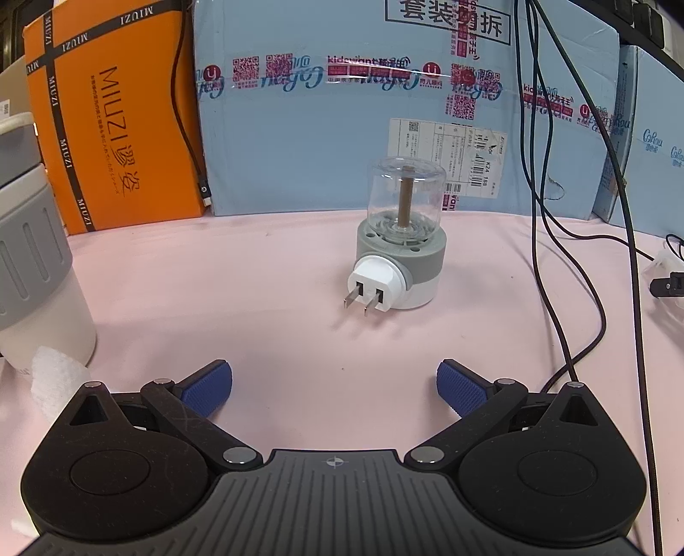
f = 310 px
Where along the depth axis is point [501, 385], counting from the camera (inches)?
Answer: 3.4 in.
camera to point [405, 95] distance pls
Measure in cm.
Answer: 25.0 cm.
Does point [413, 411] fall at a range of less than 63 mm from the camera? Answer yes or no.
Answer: No.
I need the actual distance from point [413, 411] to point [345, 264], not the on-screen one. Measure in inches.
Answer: 5.0 in.
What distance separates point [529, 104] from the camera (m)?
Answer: 0.243 m.
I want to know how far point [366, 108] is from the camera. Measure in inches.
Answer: 10.2 in.
